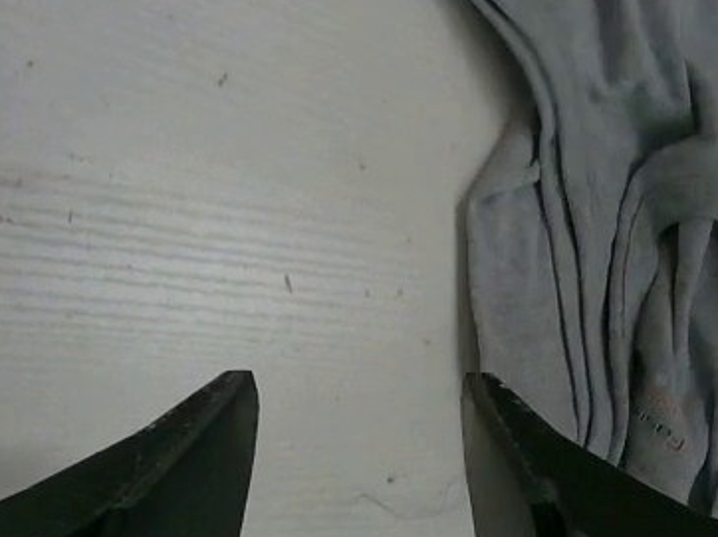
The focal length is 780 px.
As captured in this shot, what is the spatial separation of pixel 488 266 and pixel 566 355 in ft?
0.17

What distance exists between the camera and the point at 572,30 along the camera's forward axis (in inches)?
12.66

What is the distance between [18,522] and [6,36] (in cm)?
16.3

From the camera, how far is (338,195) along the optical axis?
25.7cm

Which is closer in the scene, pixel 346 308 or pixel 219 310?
pixel 219 310

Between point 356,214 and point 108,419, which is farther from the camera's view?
point 356,214

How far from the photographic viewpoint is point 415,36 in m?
0.29

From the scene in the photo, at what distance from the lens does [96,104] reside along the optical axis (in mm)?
215

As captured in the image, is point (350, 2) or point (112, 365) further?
point (350, 2)

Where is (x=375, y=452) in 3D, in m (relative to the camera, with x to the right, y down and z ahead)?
(0.006, 0.060, 0.251)

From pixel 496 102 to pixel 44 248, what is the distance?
0.18m

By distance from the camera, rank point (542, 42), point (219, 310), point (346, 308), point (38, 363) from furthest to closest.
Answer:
point (542, 42) > point (346, 308) > point (219, 310) > point (38, 363)

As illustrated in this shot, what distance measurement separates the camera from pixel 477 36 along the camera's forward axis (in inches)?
12.05

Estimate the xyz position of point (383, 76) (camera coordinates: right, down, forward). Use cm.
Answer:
(0.9, -6.7, 27.6)

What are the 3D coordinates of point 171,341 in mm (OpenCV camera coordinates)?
(-52, 21, 217)

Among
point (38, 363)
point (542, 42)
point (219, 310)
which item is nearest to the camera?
point (38, 363)

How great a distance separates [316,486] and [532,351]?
0.348 feet

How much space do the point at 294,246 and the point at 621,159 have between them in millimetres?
163

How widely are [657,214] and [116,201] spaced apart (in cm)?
22.6

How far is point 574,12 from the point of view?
0.32 metres

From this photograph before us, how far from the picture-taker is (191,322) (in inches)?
8.72

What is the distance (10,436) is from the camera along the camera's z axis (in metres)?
0.19

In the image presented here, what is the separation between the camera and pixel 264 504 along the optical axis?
8.87 inches
